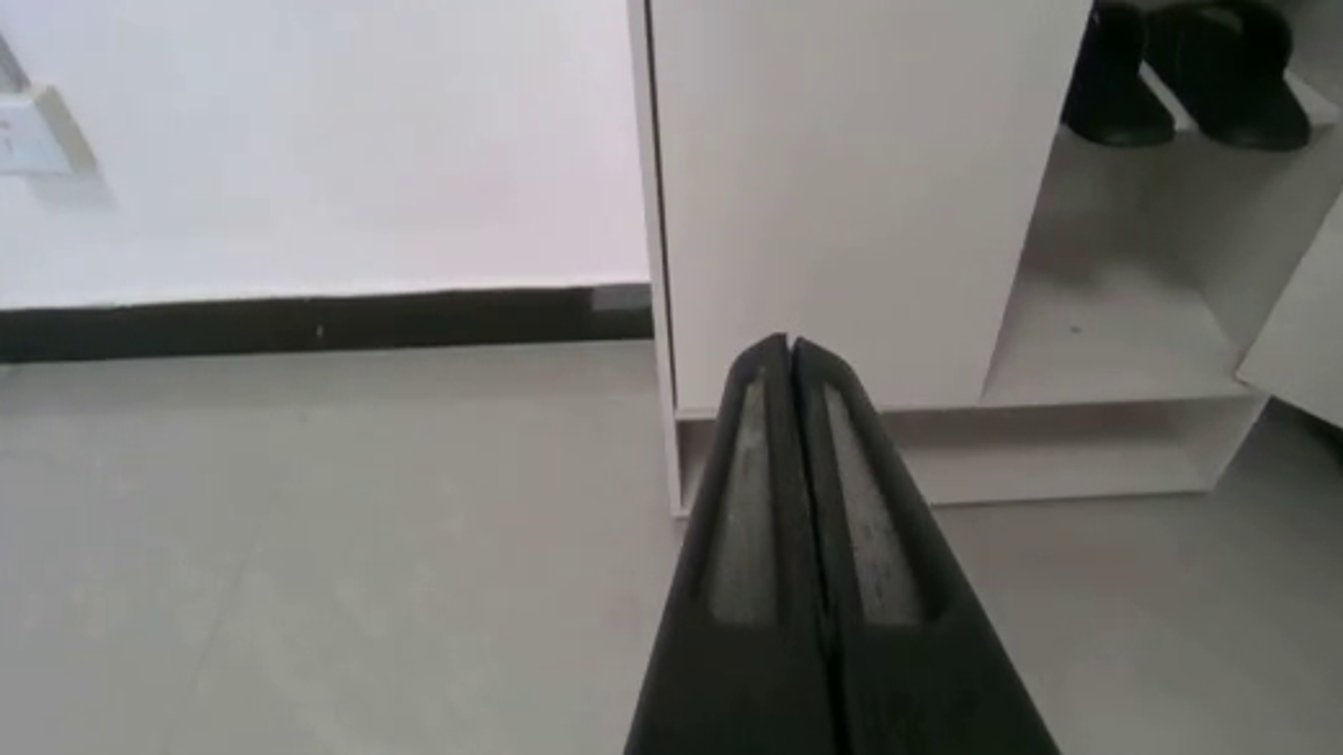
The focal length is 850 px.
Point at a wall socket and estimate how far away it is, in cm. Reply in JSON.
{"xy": [21, 130], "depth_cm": 75.2}
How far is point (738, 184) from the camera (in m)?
0.556
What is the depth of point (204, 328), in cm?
92.2
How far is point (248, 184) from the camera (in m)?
0.826
